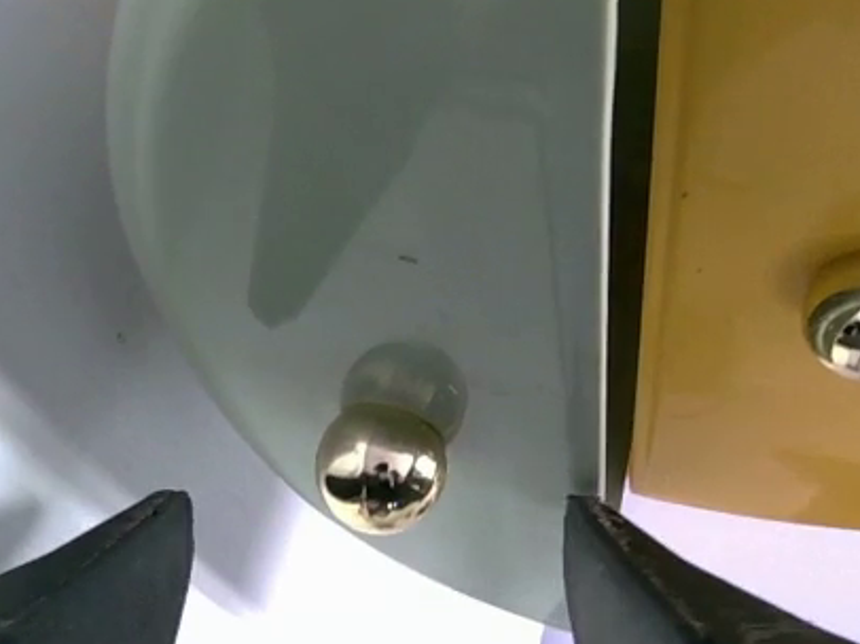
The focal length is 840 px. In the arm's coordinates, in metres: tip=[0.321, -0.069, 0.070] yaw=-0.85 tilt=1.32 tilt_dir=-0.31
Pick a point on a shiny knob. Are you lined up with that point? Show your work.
Shiny knob: at (382, 467)
Where the gripper would land if it went straight down: (88, 468)
Error right in the picture ≈ -0.008 m, after correcting for the viewing angle (in raw pixels, the point is right of the landing spot)
Error up in the picture ≈ 0.012 m
Picture right, in the arm's axes = (cos(yaw), sin(yaw)) = (cos(-0.85), sin(-0.85)) = (0.660, -0.751)
Picture up, in the arm's axes = (-sin(yaw), cos(yaw)) = (0.751, 0.660)
Move = error right * picture right + error up * picture up = -0.008 * (0.660, -0.751) + 0.012 * (0.751, 0.660) = (0.004, 0.014) m
New position = tip + move = (0.321, -0.069) + (0.004, 0.014) = (0.325, -0.055) m
Distance to move = sqrt(0.004^2 + 0.014^2) = 0.015 m
Lined up (within 0.02 m)? 0.015 < 0.02, so yes
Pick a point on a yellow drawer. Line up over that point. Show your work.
Yellow drawer: at (803, 219)
Where the gripper would land if it went straight down: (88, 468)
Error right in the picture ≈ 0.029 m
Error up in the picture ≈ 0.050 m
Picture right, in the arm's axes = (cos(yaw), sin(yaw)) = (cos(-0.85), sin(-0.85)) = (0.660, -0.751)
Picture up, in the arm's axes = (-sin(yaw), cos(yaw)) = (0.751, 0.660)
Move = error right * picture right + error up * picture up = 0.029 * (0.660, -0.751) + 0.050 * (0.751, 0.660) = (0.057, 0.011) m
New position = tip + move = (0.321, -0.069) + (0.057, 0.011) = (0.378, -0.058) m
Distance to move = sqrt(0.057^2 + 0.011^2) = 0.058 m
Lined up to begin with (within 0.02 m)? 0.058 >= 0.02, so no
